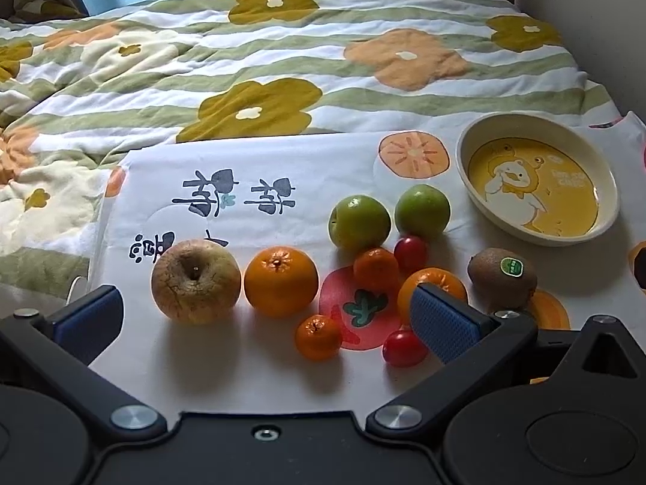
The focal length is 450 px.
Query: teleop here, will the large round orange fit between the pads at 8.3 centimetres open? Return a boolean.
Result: True
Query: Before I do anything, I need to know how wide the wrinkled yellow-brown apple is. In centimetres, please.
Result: 7.1 centimetres
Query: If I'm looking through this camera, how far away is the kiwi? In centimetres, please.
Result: 33.0 centimetres
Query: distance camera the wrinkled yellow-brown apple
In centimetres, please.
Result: 33.7 centimetres
